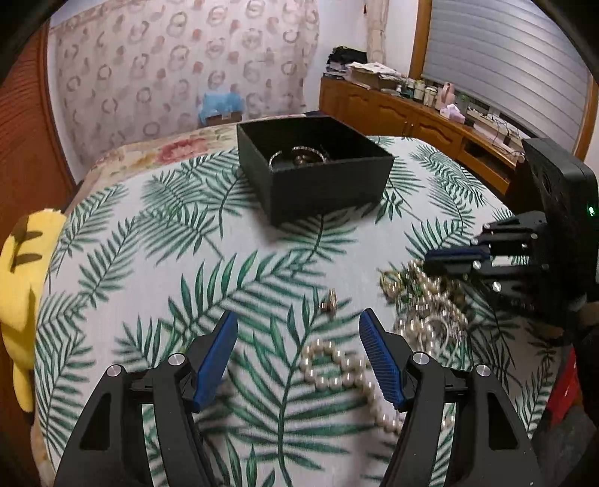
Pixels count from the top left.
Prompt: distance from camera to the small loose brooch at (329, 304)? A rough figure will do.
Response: approximately 0.15m

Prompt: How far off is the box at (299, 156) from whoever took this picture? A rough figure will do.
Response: approximately 0.25m

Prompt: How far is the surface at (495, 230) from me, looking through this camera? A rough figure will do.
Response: approximately 0.15m

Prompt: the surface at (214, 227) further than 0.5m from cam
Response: no

